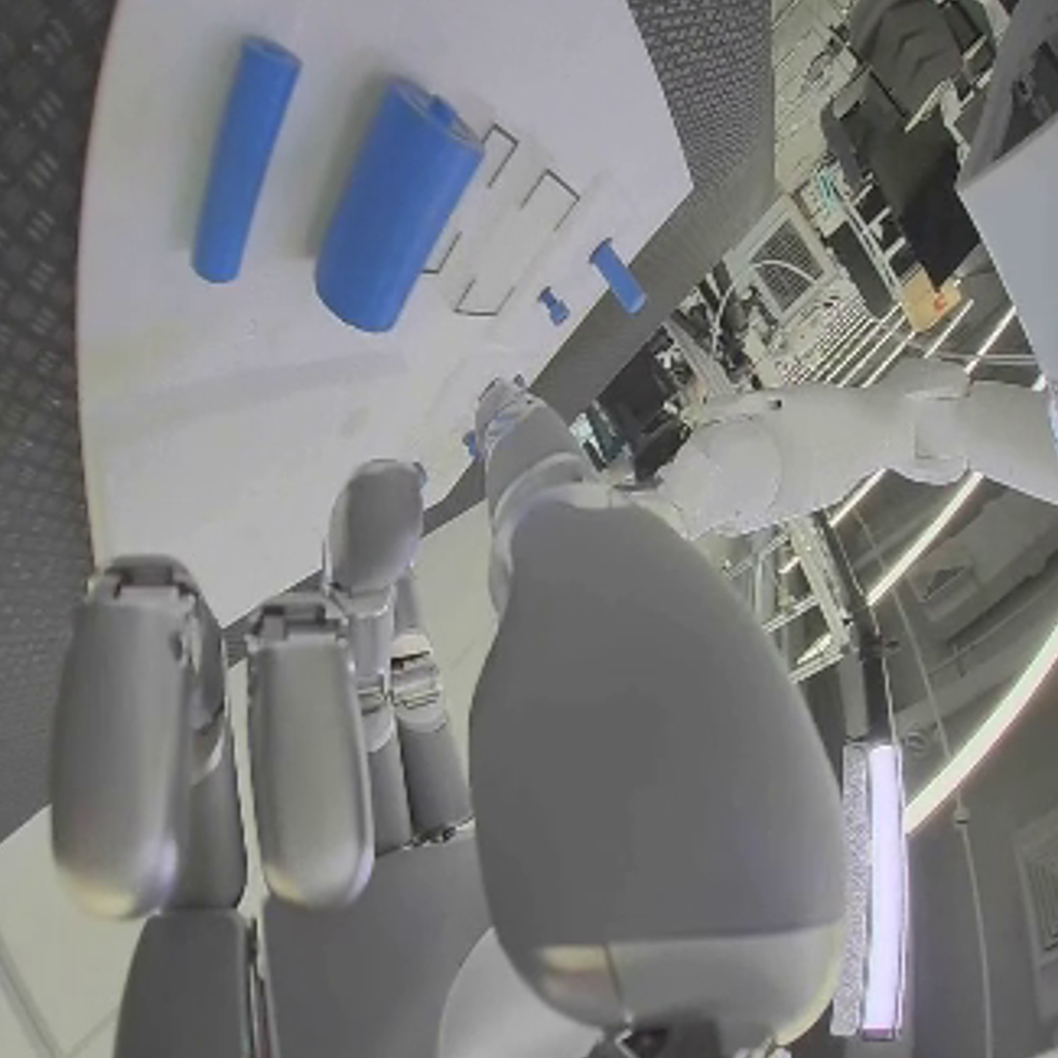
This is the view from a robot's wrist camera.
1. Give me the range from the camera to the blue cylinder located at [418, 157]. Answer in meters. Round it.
0.10 m
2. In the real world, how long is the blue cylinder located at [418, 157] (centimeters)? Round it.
6 cm
